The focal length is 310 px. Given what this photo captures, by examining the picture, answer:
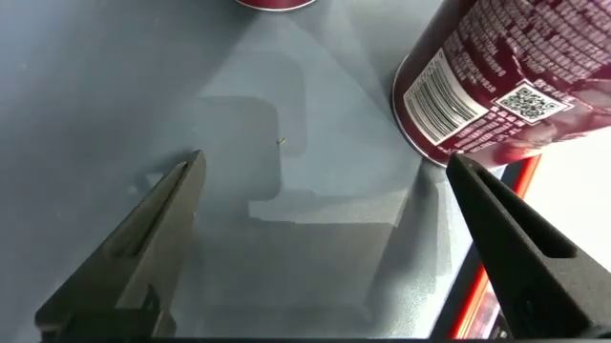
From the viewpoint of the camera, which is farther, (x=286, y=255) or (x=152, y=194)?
(x=286, y=255)

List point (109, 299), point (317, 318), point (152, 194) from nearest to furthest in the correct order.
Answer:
point (109, 299) < point (152, 194) < point (317, 318)

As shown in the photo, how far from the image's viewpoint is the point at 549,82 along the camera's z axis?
0.256ft

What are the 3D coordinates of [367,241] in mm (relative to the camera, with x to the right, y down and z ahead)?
(26, 27, 129)

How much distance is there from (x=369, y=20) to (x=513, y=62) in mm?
89

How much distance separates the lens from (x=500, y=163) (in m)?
0.12

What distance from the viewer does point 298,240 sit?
129 millimetres

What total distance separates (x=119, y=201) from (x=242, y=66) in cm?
8.1

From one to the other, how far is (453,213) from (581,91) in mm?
70

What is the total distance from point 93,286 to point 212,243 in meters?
0.06

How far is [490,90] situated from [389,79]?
61 millimetres

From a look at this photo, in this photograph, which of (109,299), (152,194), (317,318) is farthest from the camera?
(317,318)

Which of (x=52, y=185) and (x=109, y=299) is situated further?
(x=52, y=185)

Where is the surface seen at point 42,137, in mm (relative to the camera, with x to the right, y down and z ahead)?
(-115, -17, 135)

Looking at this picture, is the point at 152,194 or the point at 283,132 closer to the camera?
the point at 152,194

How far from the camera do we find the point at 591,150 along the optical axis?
0.15 meters

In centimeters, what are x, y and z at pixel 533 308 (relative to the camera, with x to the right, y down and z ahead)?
(5.8, 3.4, 7.8)

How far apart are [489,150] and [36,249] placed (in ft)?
0.60

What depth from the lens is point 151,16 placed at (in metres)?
0.15

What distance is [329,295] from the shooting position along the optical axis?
124 mm

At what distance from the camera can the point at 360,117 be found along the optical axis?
0.14m

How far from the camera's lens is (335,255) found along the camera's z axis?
0.13 m

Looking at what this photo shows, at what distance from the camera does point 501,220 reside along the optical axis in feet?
0.30
